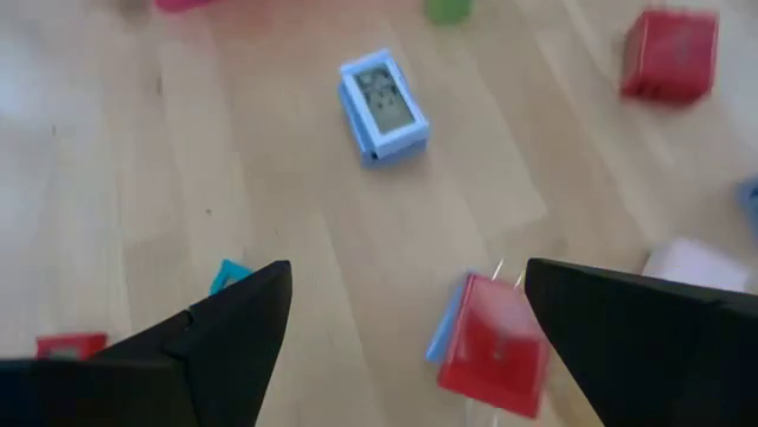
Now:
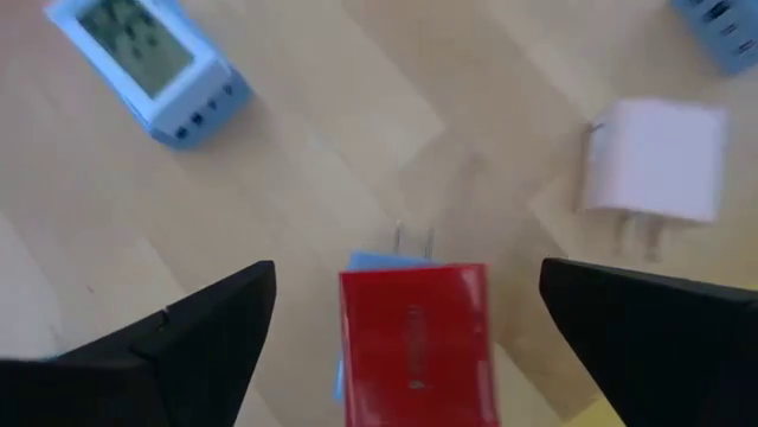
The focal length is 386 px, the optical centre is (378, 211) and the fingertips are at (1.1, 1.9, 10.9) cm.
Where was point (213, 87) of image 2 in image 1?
[416, 140]
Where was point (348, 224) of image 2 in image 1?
[461, 252]
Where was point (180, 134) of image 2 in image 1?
[375, 159]
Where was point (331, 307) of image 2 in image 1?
[431, 305]
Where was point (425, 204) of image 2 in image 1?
[519, 257]
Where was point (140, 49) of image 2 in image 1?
[383, 104]
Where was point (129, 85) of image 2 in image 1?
[371, 123]
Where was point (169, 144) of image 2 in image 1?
[365, 162]
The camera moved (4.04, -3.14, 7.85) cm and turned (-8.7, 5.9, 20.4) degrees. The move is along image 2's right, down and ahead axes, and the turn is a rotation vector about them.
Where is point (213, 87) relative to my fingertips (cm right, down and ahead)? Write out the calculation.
In image 1: (416, 140)
Lens distortion: small
Corrected for the turn = (416, 140) rotated by (8.7, -5.9, -20.4) degrees = (339, 76)
Shift in x = 339 - 213 = 126 px
Pixels from centre = 339 - 378 = -39 px
Depth = (focal length * move right - pixels from centre * move ahead) / shift = (386 * 4.04 - (-39) * 7.85) / 126 = (1559.44 - (-306.15)) / 126 = 1865.59 / 126 = 14.8 cm
Right of the camera = (x - centre x) * depth / focal length = (213 - 378) * 14.8 / 386 = -6.3 cm
Down from the camera = (y - centre y) * depth / focal length = (87 - 211) * 14.8 / 386 = -4.8 cm
Offset = (right, down, depth) - fingertips = (-6.3, -4.8, 14.8) - (1.1, 1.9, 10.9) = (-7.4, -6.7, 3.9) cm
Between the fingers? no
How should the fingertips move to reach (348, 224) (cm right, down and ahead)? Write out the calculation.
In image 1: (461, 252)
Lens distortion: small
Corrected for the turn = (461, 252) rotated by (8.7, -5.9, -20.4) degrees = (420, 170)
Shift in x = 420 - 348 = 72 px
Pixels from centre = 420 - 378 = 42 px
Depth = (focal length * move right - pixels from centre * move ahead) / shift = (386 * 4.04 - 42 * 7.85) / 72 = (1559.44 - 329.7) / 72 = 1229.74 / 72 = 17.1 cm
Right of the camera = (x - centre x) * depth / focal length = (348 - 378) * 17.1 / 386 = -1.3 cm
Down from the camera = (y - centre y) * depth / focal length = (224 - 211) * 17.1 / 386 = 0.6 cm
Offset = (right, down, depth) - fingertips = (-1.3, 0.6, 17.1) - (1.1, 1.9, 10.9) = (-2.4, -1.3, 6.2) cm
Between the fingers? no
